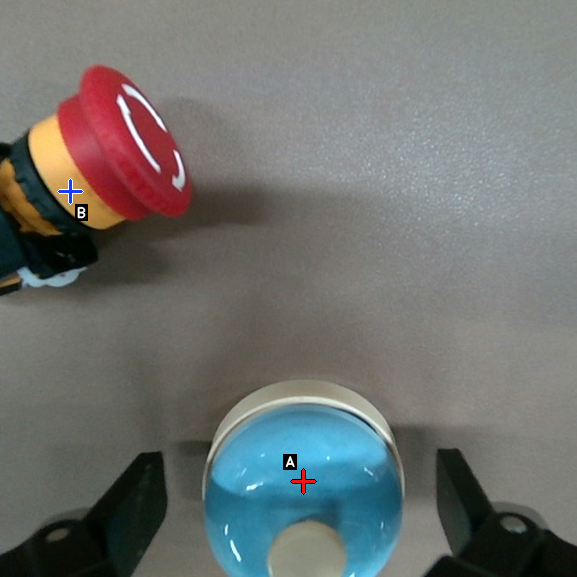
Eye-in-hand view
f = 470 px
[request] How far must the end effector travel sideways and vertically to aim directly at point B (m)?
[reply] left: 0.050 m / up: 0.089 m
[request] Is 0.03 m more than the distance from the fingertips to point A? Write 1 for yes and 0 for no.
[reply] 0
